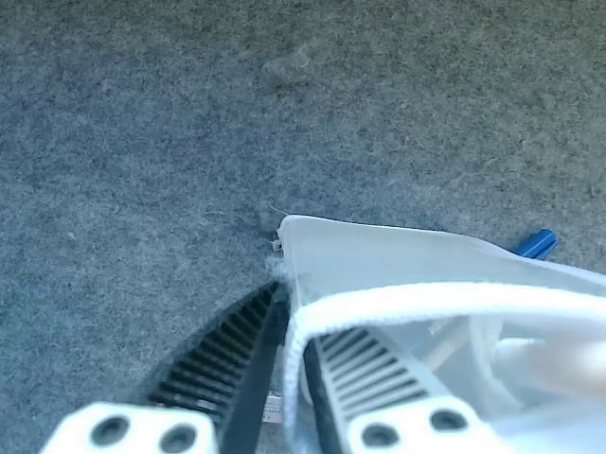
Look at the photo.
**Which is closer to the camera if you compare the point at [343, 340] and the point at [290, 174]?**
The point at [343, 340].

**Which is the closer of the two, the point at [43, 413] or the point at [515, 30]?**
The point at [43, 413].

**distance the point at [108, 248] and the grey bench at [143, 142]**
0.074 meters.

